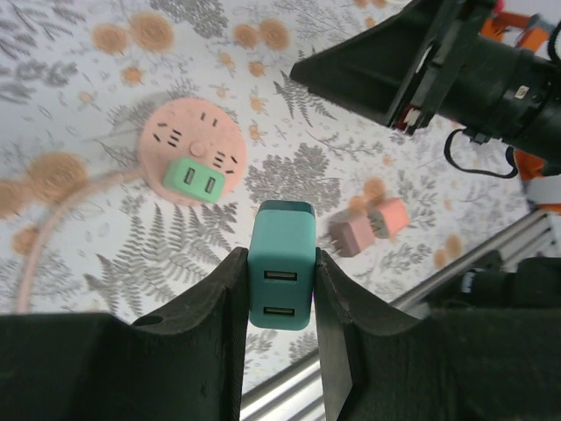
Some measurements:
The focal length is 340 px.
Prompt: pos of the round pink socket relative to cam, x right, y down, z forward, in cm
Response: (-8.4, -7.8, 32.2)

